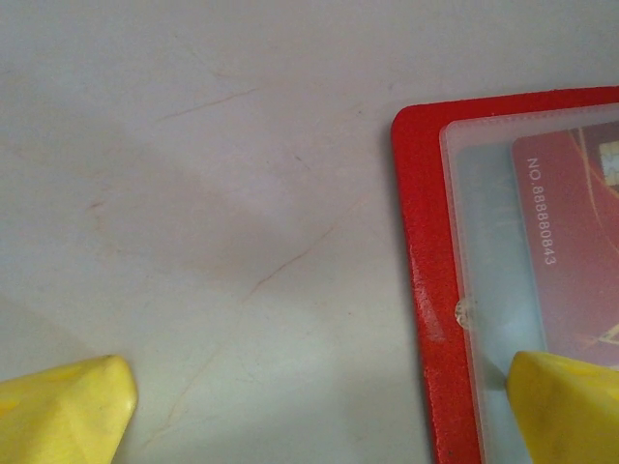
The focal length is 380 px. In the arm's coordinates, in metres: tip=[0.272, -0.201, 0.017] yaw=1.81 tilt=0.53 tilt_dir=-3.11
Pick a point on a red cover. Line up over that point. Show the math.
Red cover: at (418, 125)
Going straight down, the gripper lands at: (314, 368)
Offset right in the picture ≈ 0.029 m
Offset up in the picture ≈ 0.063 m
Picture right, in the arm's axes = (cos(yaw), sin(yaw)) = (cos(1.81), sin(1.81)) = (-0.237, 0.972)
Picture up, in the arm's axes = (-sin(yaw), cos(yaw)) = (-0.972, -0.237)
Move = offset right · picture right + offset up · picture up = 0.029 · (-0.237, 0.972) + 0.063 · (-0.972, -0.237) = (-0.068, 0.013) m
Target = tip + move = (0.272, -0.201) + (-0.068, 0.013) = (0.204, -0.188) m
Length of the move = √((-0.068)² + 0.013²) = 0.069 m
Lined up before moving (within 0.02 m)? 0.069 ≥ 0.02, so no
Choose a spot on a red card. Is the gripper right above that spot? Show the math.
Red card: at (568, 168)
Going straight down, the gripper lands at: (314, 368)
Offset right in the picture ≈ 0.068 m
Offset up in the picture ≈ 0.051 m
Picture right, in the arm's axes = (cos(yaw), sin(yaw)) = (cos(1.81), sin(1.81)) = (-0.237, 0.972)
Picture up, in the arm's axes = (-sin(yaw), cos(yaw)) = (-0.972, -0.237)
Move = offset right · picture right + offset up · picture up = 0.068 · (-0.237, 0.972) + 0.051 · (-0.972, -0.237) = (-0.066, 0.054) m
Target = tip + move = (0.272, -0.201) + (-0.066, 0.054) = (0.206, -0.147) m
Length of the move = √((-0.066)² + 0.054²) = 0.085 m
Lined up (within 0.02 m)? 0.085 ≥ 0.02, so no
